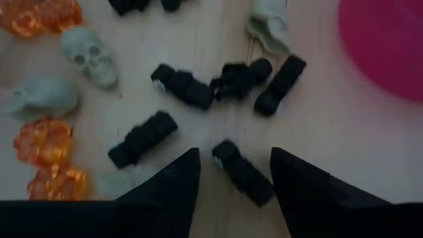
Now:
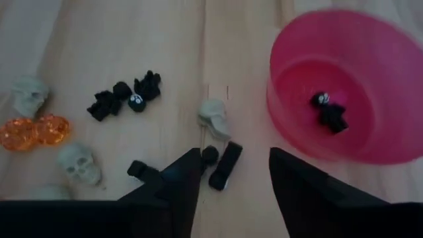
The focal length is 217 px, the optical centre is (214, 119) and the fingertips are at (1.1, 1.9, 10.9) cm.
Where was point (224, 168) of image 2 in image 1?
[280, 85]
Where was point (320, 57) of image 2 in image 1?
out of view
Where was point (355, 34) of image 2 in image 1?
out of view
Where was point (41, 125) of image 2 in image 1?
[46, 6]
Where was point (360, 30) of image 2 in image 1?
out of view
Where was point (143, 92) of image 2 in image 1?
out of view
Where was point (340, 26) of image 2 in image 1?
out of view
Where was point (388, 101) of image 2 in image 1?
out of view
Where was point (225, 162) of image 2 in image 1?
[283, 77]
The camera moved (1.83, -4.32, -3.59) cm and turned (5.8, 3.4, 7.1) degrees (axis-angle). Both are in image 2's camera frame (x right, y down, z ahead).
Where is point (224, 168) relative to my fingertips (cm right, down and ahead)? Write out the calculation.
In image 1: (280, 85)
Lens distortion: small
Corrected for the turn = (280, 85) rotated by (-5.8, -3.4, -7.1) degrees = (262, 101)
Shift in y = 101 − 168 = -67 px
Pixels from centre = 101 − 119 = -18 px
Depth = (focal length × move down − pixels from centre × move ahead) ÷ shift = (217 × (-4.32) − (-18) × (-3.59)) ÷ (-67) = (-937.44 − 64.62) ÷ (-67) = -1002.06 ÷ (-67) = 15.0 cm
Right of the camera = (x − centre x) × depth ÷ focal length = (224 − 214) × 15.0 ÷ 217 = 0.7 cm
Down from the camera = (y − centre y) × depth ÷ focal length = (168 − 119) × 15.0 ÷ 217 = 3.4 cm
From the fingertips = (right, down, depth) − fingertips = (0.7, 3.4, 15.0) − (1.1, 1.9, 10.9) = (-0.4, 1.5, 4.1) cm
If I closed now, would that point be between the fingertips? no
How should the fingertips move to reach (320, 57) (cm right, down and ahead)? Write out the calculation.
In image 1: out of view, so can't triangulate
Estimated depth ≈ 19.5 cm
Right of the camera ≈ 9.7 cm
Down from the camera ≈ -5.6 cm
From the fingertips = (right, down, depth) − fingertips = (9.7, -5.6, 19.5) − (1.1, 1.9, 10.9) = (8.6, -7.5, 8.6) cm
If I closed now, would that point be between the fingertips? no
